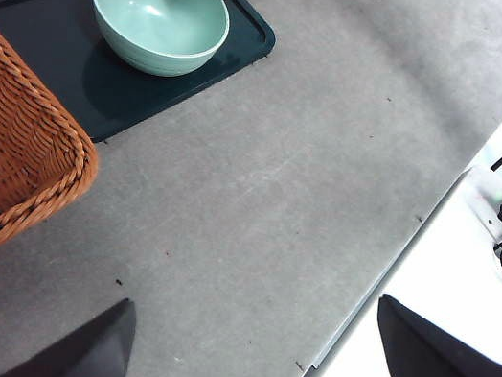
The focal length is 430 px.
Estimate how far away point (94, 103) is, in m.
0.383
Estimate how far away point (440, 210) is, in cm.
49.7
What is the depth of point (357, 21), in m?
0.587
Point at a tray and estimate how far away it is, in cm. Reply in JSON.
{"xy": [99, 79], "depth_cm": 39.6}
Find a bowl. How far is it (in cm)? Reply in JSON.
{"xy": [160, 20], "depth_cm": 44.6}
